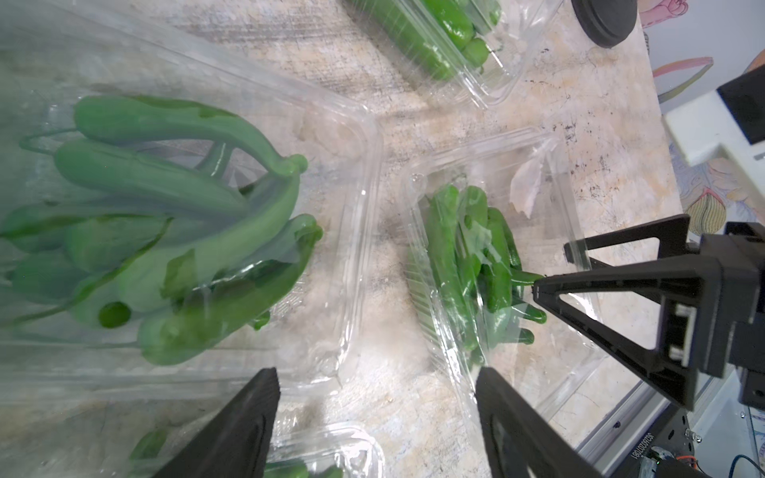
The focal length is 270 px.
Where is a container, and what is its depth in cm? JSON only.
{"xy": [78, 48], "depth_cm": 13.9}
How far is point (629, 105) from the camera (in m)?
0.350
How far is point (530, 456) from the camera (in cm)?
6.5
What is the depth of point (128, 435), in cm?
13.8
